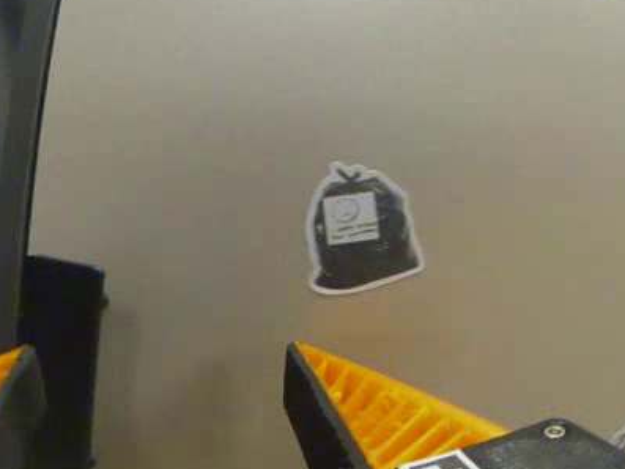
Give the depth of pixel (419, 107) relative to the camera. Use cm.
18.7 cm from the camera.
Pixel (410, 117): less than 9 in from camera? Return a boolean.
true
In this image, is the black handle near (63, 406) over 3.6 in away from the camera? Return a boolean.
true
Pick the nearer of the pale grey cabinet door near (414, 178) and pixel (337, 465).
It looks like pixel (337, 465) is nearer.
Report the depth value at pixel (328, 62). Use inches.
7.4 in from the camera.
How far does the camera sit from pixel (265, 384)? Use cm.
Around 20.0 cm.
